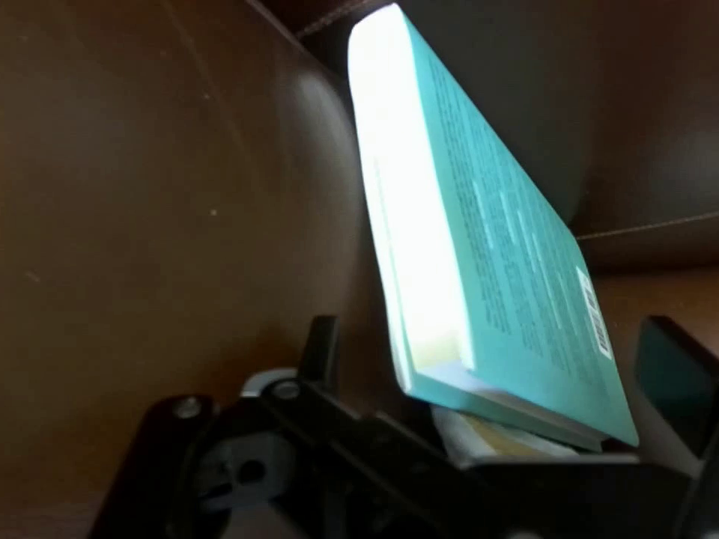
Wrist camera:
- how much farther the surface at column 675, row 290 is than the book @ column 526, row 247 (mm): 195
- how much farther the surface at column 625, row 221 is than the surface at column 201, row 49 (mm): 234
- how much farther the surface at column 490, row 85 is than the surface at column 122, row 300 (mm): 147
